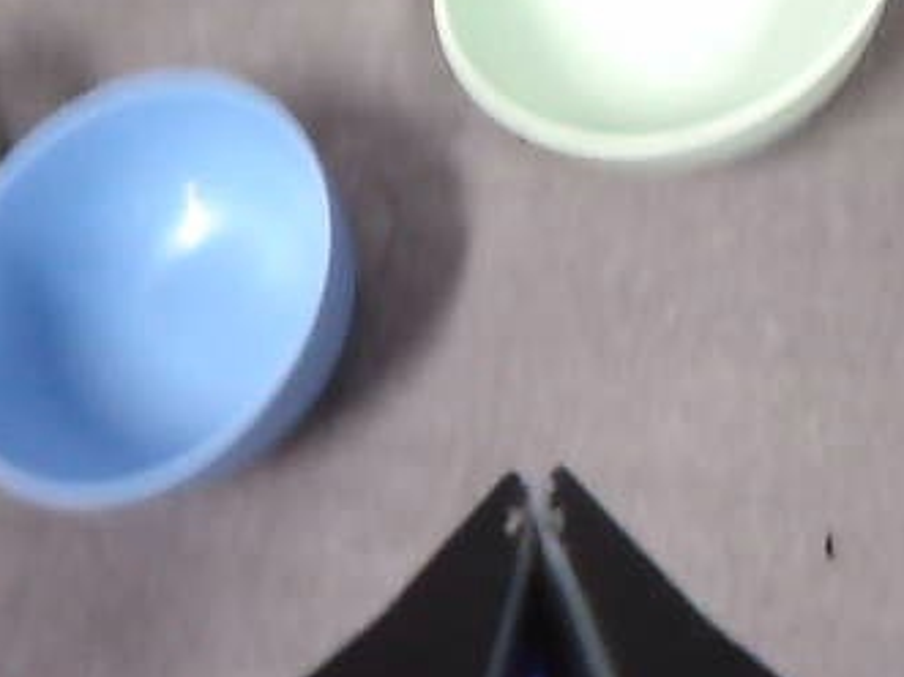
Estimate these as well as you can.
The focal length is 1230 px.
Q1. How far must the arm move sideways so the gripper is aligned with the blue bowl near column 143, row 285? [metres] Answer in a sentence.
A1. That's 0.137m left.

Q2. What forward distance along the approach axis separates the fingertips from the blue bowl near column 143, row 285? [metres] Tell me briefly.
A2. The blue bowl near column 143, row 285: 0.284m.

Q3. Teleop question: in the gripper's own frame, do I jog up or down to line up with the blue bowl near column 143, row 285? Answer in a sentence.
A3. Move the gripper down.

